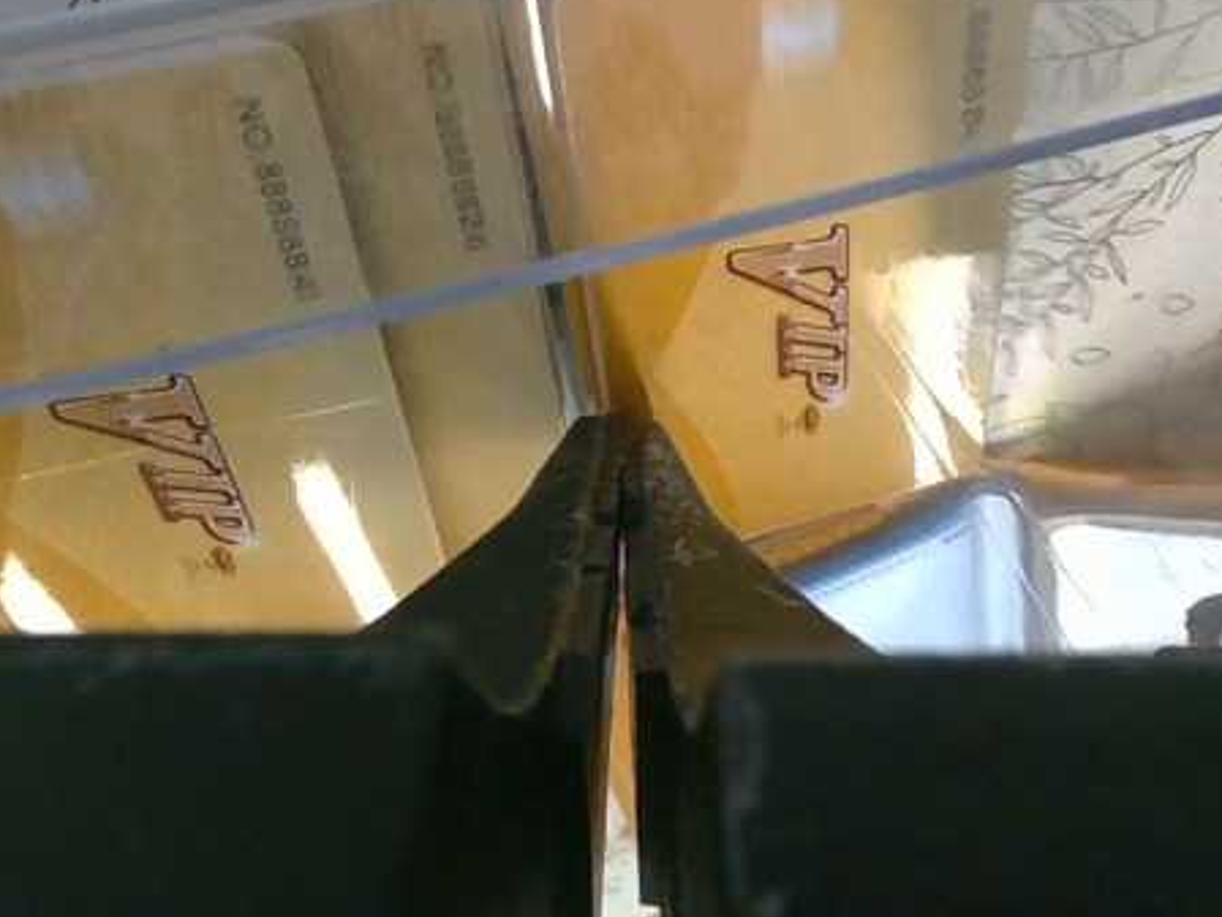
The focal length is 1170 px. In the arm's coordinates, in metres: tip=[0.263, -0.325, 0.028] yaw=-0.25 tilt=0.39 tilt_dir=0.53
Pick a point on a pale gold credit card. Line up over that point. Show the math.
Pale gold credit card: at (404, 53)
Going straight down, the gripper lands at: (588, 368)
Offset right in the picture ≈ -0.020 m
Offset up in the picture ≈ 0.051 m
Picture right, in the arm's axes = (cos(yaw), sin(yaw)) = (cos(-0.25), sin(-0.25)) = (0.969, -0.247)
Picture up, in the arm's axes = (-sin(yaw), cos(yaw)) = (0.247, 0.969)
Move = offset right × picture right + offset up × picture up = -0.020 × (0.969, -0.247) + 0.051 × (0.247, 0.969) = (-0.007, 0.054) m
New position = tip + move = (0.263, -0.325) + (-0.007, 0.054) = (0.256, -0.271) m
Length of the move = √((-0.007)² + 0.054²) = 0.054 m
Lined up to begin with (within 0.02 m)? 0.054 ≥ 0.02, so no
